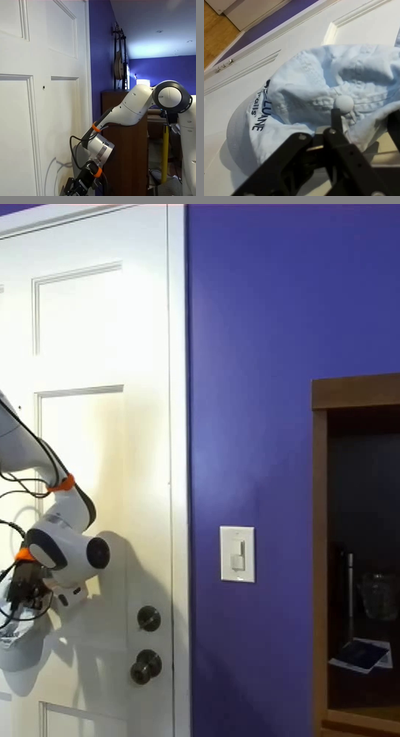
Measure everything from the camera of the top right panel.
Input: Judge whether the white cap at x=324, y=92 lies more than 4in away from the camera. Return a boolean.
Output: true
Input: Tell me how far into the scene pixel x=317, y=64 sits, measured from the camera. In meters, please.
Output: Roughly 0.196m from the viewpoint.
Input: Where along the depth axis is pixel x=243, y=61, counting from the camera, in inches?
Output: Looks like 32.7in.
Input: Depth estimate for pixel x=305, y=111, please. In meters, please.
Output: Estimated at 0.181m.
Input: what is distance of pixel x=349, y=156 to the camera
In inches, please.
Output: About 3.6in.
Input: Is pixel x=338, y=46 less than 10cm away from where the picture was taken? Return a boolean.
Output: false
